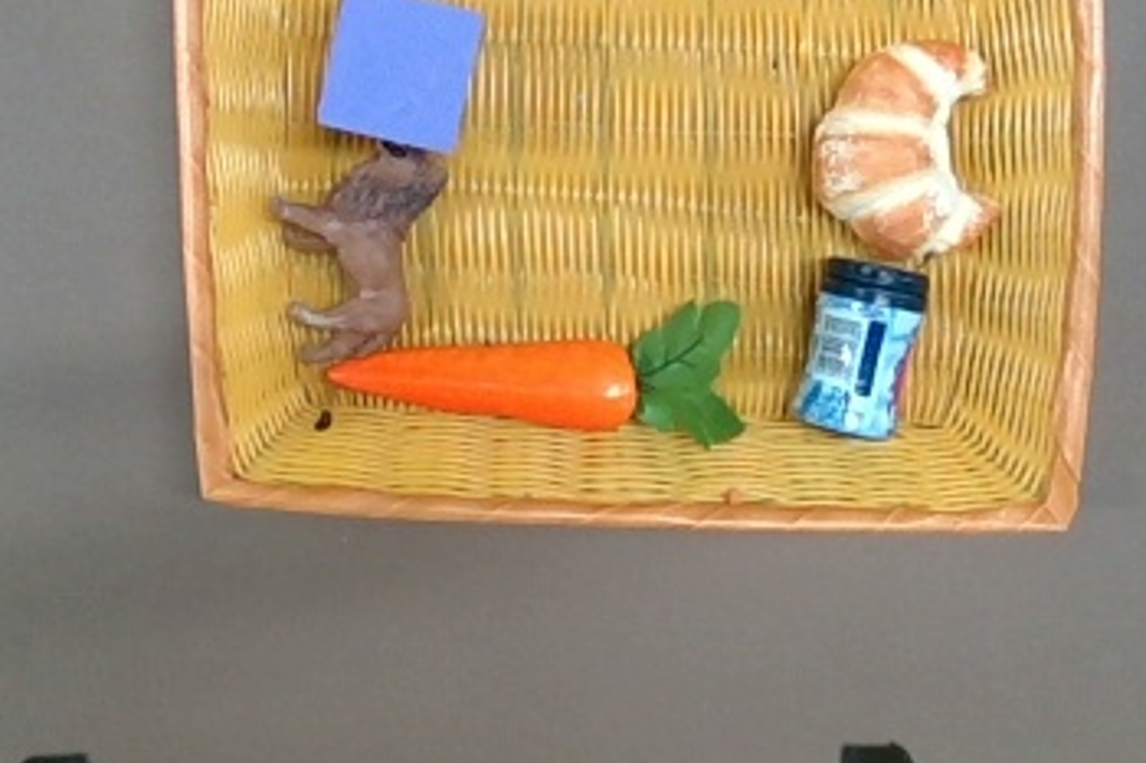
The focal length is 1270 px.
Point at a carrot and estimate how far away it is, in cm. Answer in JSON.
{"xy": [584, 384], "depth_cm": 58.6}
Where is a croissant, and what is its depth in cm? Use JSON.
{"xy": [882, 145], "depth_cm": 56.0}
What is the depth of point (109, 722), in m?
0.633
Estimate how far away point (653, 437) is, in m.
0.601
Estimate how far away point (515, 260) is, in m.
0.608
